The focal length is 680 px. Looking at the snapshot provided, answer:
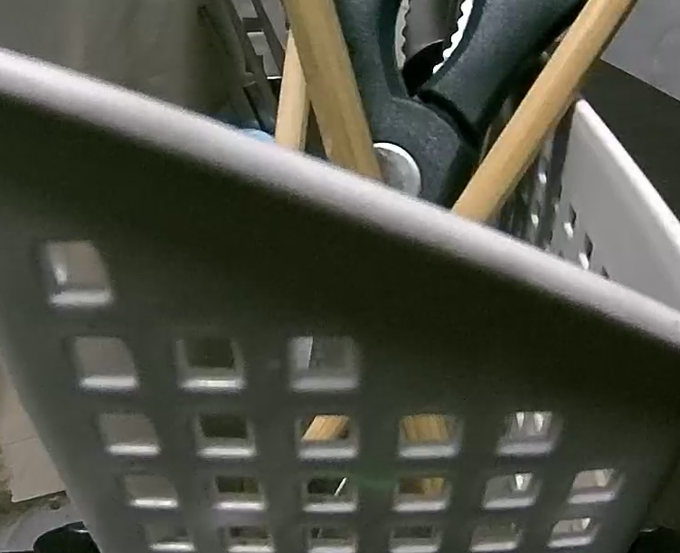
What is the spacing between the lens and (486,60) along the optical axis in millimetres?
111

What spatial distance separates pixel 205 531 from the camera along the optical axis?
7.6 centimetres

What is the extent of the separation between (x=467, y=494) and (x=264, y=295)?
0.03m

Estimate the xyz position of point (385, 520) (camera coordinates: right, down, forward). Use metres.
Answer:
(0.005, 0.027, 0.072)

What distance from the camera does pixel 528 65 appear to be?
11.3 cm

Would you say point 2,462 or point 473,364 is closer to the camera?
point 473,364

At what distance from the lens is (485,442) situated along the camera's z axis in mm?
64

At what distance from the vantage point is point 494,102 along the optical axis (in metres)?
0.11

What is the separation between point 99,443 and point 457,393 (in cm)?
3.9

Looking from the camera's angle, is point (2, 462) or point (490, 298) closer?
point (490, 298)

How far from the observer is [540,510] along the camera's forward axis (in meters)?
0.07

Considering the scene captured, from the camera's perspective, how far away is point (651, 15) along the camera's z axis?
0.54 m

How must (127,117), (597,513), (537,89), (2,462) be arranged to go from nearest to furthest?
(127,117), (597,513), (537,89), (2,462)

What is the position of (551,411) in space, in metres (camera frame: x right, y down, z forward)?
(0.020, 0.013, 0.061)

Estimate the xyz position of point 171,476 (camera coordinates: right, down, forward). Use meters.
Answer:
(-0.019, 0.022, 0.072)

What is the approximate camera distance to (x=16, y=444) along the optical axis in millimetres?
1169

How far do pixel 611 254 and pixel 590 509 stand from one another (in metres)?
0.04

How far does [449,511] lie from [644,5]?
604 mm

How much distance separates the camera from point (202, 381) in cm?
6.3

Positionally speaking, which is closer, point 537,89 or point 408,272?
point 408,272

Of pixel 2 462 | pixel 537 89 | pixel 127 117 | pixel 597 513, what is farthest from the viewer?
pixel 2 462

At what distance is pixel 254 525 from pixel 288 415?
2.0cm
